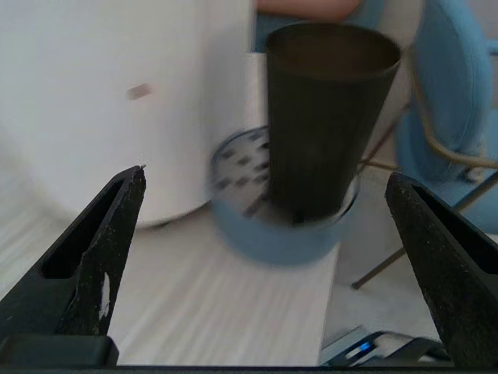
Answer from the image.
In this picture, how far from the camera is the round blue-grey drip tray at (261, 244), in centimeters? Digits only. 27.3
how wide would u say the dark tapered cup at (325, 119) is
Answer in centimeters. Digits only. 6.6
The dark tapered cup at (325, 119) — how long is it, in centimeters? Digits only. 13.2
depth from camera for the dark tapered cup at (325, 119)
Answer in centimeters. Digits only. 19.2
